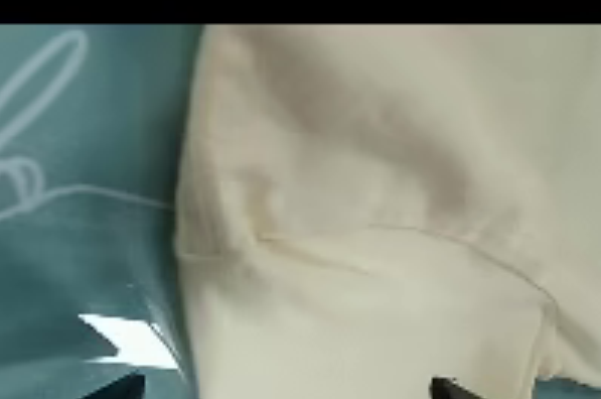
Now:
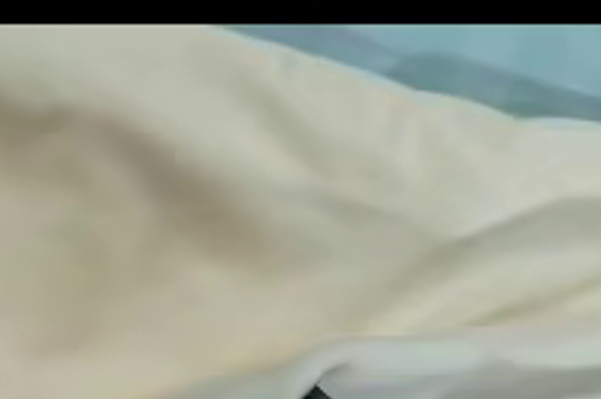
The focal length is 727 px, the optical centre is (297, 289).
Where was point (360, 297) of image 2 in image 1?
out of view
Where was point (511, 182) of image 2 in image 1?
out of view
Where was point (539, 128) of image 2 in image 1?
out of view
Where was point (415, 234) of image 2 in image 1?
out of view
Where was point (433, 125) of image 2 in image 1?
out of view
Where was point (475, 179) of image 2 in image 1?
out of view
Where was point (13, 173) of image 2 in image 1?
out of view
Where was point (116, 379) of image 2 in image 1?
out of view
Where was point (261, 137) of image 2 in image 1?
out of view
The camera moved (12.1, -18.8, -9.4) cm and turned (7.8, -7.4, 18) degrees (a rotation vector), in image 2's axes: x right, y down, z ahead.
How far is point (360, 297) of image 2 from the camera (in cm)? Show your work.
Same point in image 1: out of view, so can't triangulate
Estimated depth ≈ 32.0 cm
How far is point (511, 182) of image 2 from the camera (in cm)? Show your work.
Same point in image 1: out of view, so can't triangulate
Estimated depth ≈ 35.7 cm
